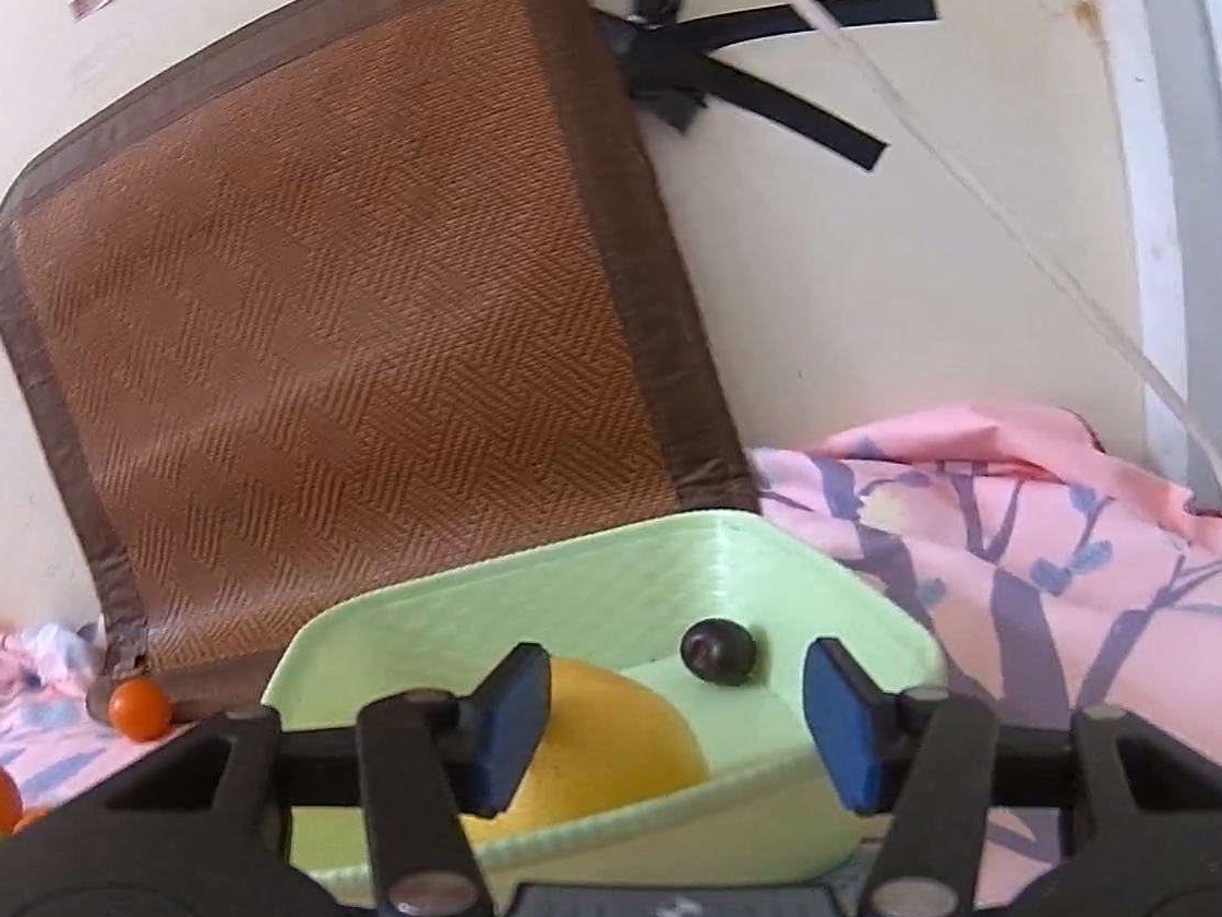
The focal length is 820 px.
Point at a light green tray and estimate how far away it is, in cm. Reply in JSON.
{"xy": [580, 562], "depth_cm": 30.4}
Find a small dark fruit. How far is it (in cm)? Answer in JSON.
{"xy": [718, 652], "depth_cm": 27.0}
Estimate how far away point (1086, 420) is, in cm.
39.7
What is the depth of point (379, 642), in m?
0.281
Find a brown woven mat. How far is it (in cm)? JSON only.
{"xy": [344, 380], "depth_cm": 36.9}
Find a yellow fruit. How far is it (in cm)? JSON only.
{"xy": [614, 750], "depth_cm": 16.0}
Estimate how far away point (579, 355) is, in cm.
37.0
